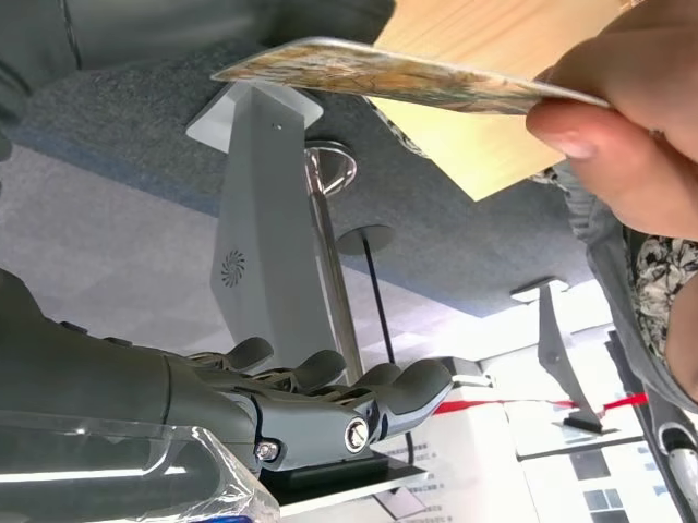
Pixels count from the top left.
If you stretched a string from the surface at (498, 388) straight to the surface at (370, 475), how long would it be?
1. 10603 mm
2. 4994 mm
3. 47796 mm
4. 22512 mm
2. 4994 mm
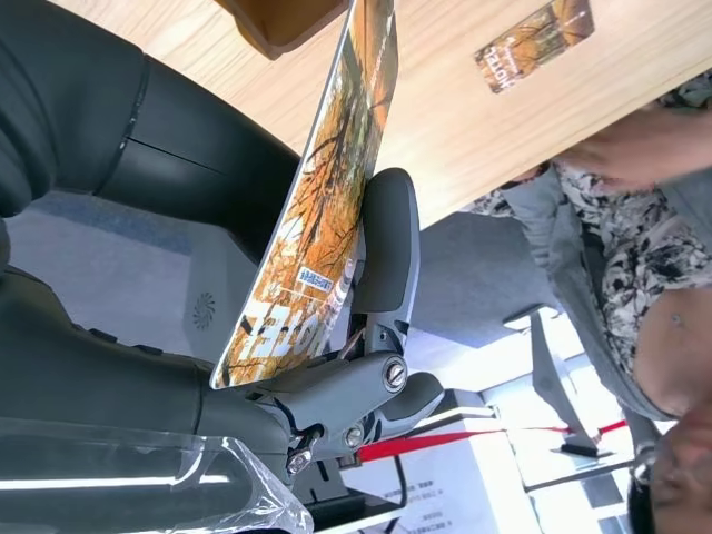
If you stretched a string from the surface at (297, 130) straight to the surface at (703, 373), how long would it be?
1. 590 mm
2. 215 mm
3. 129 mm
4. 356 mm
1. 590 mm
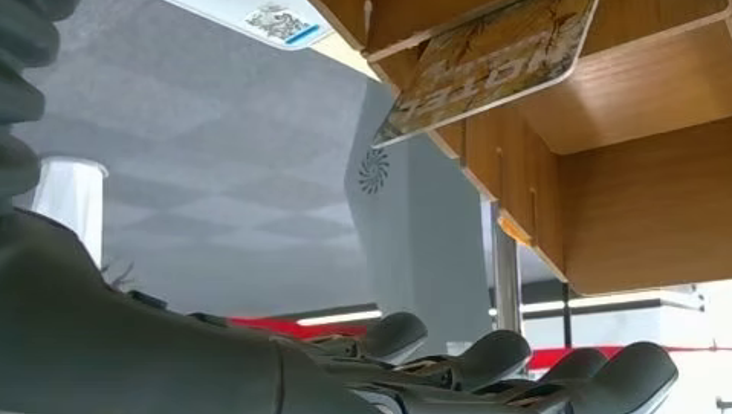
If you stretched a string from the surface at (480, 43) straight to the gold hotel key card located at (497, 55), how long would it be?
14 mm
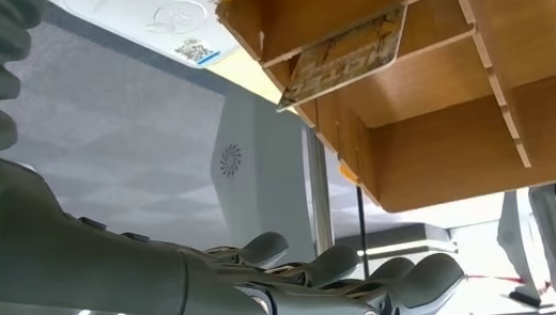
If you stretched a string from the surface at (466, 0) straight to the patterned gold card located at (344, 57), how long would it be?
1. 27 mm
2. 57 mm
2. 57 mm
